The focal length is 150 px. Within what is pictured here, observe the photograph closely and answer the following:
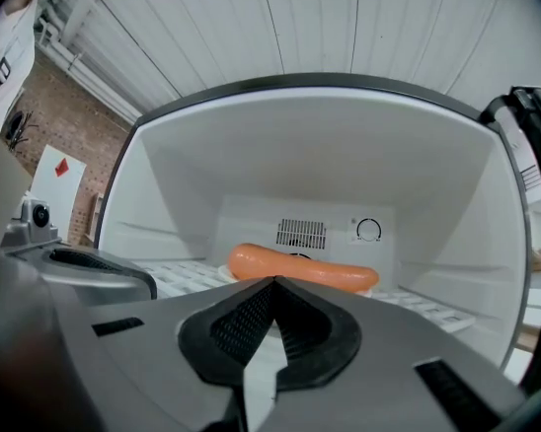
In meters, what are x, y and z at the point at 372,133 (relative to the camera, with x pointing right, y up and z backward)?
(0.084, 0.067, -0.097)

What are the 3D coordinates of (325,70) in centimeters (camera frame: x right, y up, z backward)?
(58.4, 154.9, -111.9)

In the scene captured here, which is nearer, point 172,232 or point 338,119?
point 338,119

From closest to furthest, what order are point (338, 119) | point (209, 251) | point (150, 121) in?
point (338, 119) → point (150, 121) → point (209, 251)

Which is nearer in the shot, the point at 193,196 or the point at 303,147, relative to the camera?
the point at 303,147

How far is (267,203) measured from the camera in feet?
0.940

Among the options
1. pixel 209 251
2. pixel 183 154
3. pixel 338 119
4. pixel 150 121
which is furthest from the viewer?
pixel 209 251

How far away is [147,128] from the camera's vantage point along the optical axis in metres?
0.125

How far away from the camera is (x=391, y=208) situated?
22.3 centimetres

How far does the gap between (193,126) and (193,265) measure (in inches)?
7.70

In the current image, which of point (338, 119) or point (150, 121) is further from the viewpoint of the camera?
point (150, 121)

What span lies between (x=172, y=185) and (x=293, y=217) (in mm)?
204

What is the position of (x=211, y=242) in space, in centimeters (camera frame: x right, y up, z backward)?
(-11.6, -5.3, -28.4)

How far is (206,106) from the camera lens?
103mm

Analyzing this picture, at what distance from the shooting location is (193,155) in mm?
169

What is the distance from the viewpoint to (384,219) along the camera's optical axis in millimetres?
227

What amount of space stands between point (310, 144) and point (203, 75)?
220.8cm

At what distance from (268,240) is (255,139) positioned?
0.614 feet

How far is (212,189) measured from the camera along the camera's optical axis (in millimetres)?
262

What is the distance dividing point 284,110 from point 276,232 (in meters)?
0.209

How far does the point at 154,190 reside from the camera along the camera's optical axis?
160 mm

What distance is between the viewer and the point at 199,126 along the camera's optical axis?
12.1 centimetres

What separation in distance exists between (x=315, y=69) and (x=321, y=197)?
1817 mm
